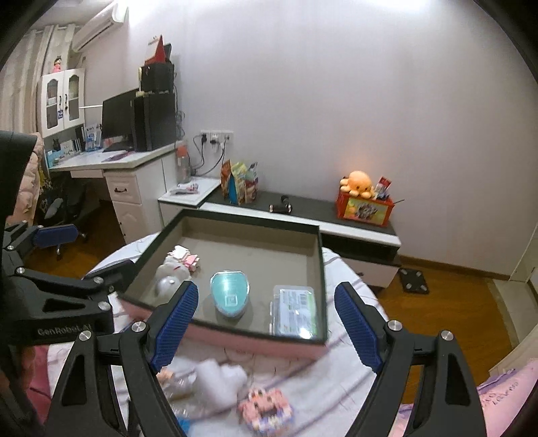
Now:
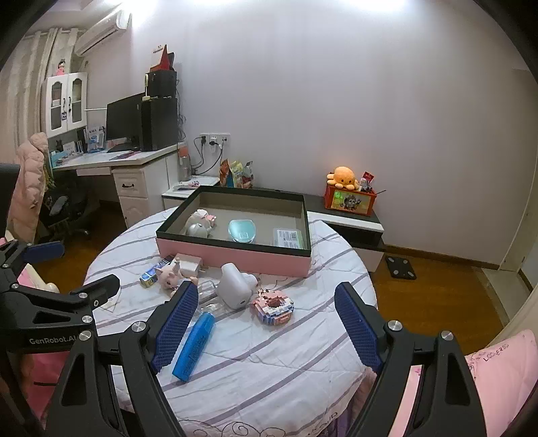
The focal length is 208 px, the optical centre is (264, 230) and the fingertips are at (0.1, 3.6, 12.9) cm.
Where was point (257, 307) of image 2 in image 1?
[246, 417]
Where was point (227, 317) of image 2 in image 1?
[207, 420]
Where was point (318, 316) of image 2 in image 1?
[327, 420]
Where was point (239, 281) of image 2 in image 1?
[219, 390]
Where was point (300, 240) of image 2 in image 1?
[312, 307]
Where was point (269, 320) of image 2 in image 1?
[260, 433]
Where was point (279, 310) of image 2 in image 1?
[274, 425]
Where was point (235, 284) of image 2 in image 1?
[215, 394]
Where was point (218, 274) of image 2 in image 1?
[197, 353]
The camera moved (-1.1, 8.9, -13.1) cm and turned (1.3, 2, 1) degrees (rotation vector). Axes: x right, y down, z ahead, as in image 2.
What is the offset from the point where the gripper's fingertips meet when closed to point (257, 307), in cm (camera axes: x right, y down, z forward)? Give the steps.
In image 1: (246, 417)
Lens distortion: too large to triangulate
Estimated depth ≈ 27.4 cm
Right of the camera ≈ -1.0 cm
Down from the camera ≈ 10.6 cm
From the fingertips = (right, down, depth) - fingertips = (-1.0, 10.6, 27.4) - (0.1, 3.6, 12.9) = (-1.1, 7.0, 14.5) cm
Between the fingers? no
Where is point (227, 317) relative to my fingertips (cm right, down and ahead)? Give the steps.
In image 1: (207, 420)
Lens distortion: too large to triangulate
Estimated depth ≈ 27.3 cm
Right of the camera ≈ -5.3 cm
Down from the camera ≈ 12.3 cm
From the fingertips = (right, down, depth) - fingertips = (-5.3, 12.3, 27.3) - (0.1, 3.6, 12.9) = (-5.4, 8.7, 14.4) cm
Between the fingers? no
